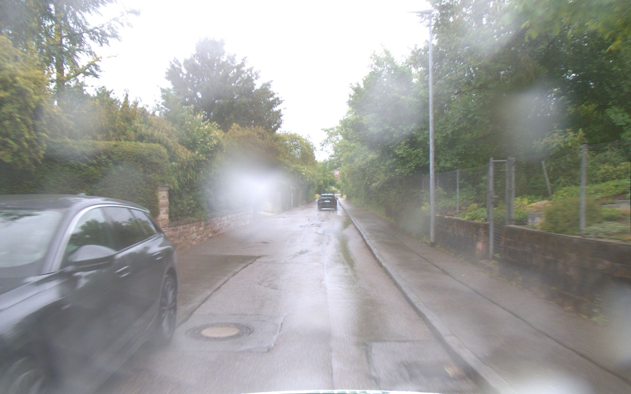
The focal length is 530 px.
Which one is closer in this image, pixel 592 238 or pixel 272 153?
pixel 592 238

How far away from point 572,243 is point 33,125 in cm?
895

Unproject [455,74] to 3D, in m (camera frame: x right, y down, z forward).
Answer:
(4.66, -3.92, 18.31)

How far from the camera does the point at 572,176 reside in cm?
1327

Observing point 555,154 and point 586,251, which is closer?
point 586,251

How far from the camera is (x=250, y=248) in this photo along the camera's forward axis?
50.6 feet

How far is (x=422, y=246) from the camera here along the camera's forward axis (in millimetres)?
14527

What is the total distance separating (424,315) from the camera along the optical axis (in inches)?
264

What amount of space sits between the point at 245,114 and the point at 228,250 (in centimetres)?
1158

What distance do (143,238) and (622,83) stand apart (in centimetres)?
1562

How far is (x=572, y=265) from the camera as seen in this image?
657 cm

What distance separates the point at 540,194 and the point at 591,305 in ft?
25.9

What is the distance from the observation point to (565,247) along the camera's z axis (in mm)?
6774

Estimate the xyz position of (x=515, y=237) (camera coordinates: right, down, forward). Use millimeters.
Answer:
(3122, 672, 8491)

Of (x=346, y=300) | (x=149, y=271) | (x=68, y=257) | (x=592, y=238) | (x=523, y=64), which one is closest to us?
(x=68, y=257)

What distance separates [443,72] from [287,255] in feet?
29.8

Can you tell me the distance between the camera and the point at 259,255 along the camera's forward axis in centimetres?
1387

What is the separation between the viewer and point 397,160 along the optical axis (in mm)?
17451

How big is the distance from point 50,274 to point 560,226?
249 inches

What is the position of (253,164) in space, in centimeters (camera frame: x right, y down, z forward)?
(-286, -118, 2244)

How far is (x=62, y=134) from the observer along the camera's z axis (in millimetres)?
10669

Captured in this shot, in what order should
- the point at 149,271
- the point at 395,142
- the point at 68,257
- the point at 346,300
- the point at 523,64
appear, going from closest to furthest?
the point at 68,257 < the point at 149,271 < the point at 346,300 < the point at 523,64 < the point at 395,142
